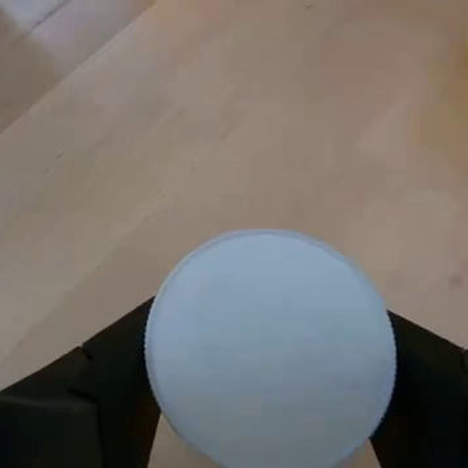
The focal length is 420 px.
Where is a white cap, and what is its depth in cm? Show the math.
Pixel: (269, 351)
Edges: (146, 349), (394, 349)
Size in pixels = 394 - 146 = 248 px
Real size ≈ 4.2 cm
Distance from the camera = focal length × real size / size in pixels = 420 × 4.2 / 248 = 7.1 cm
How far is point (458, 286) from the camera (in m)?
0.148
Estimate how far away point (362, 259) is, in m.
0.157
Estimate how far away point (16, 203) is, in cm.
18.7
